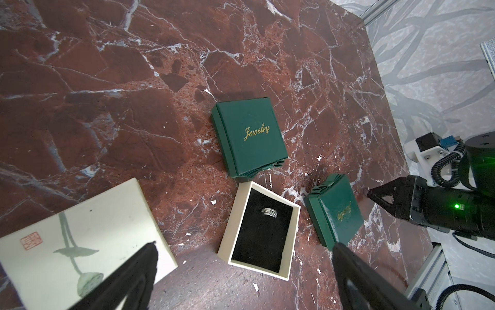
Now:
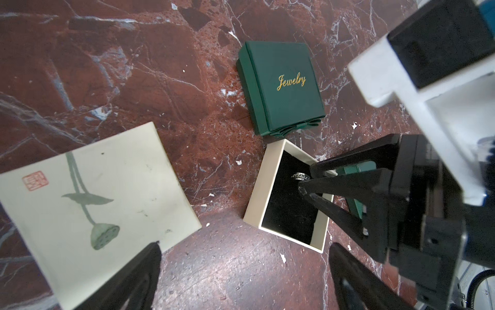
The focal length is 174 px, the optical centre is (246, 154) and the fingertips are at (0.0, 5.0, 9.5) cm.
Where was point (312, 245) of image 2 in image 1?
[280, 274]
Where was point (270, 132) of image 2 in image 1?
[239, 176]
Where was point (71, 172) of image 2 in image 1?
[63, 230]
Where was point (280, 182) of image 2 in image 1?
[250, 218]
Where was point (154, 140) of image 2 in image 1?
[136, 194]
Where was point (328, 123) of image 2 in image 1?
[295, 158]
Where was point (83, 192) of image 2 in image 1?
[72, 246]
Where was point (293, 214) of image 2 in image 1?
[262, 246]
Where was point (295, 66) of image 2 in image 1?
[259, 118]
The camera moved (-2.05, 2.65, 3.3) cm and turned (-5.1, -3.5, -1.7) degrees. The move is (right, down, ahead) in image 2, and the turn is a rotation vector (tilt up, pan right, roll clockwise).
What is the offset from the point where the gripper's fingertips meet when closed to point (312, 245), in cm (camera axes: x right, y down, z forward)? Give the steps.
In image 1: (280, 274)
Lens distortion: small
Corrected for the turn = (280, 274) rotated by (5.1, 3.5, 1.7) degrees = (286, 255)
Shift in x = 286 − 312 = -26 px
Pixels from centre = 286 − 246 = 40 px
Depth = (focal length × move right − pixels from centre × move ahead) / shift = (174 × (-2.05) − 40 × 3.3) / (-26) = (-356.7 − 132) / (-26) = -488.7 / (-26) = 18.8 cm
Right of the camera ≈ 7.2 cm
Down from the camera ≈ 9.3 cm
From the fingertips = (right, down, depth) − fingertips = (7.2, 9.3, 18.8) − (0.0, 5.0, 9.5) = (7.2, 4.3, 9.3) cm
Is that point where the fingertips would close? no
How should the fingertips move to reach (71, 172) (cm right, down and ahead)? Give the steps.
In image 1: (63, 230)
Lens distortion: small, but non-square pixels can throw off triangulation
Estimated depth ≈ 10.9 cm
Right of the camera = (x − centre x) × depth / focal length = (71 − 246) × 10.9 / 174 = -11.0 cm
Down from the camera = (y − centre y) × depth / focal length = (172 − 154) × 10.9 / 174 = 1.1 cm
From the fingertips = (right, down, depth) − fingertips = (-11.0, 1.1, 10.9) − (0.0, 5.0, 9.5) = (-11.0, -3.9, 1.4) cm
Is that point where the fingertips would close? no
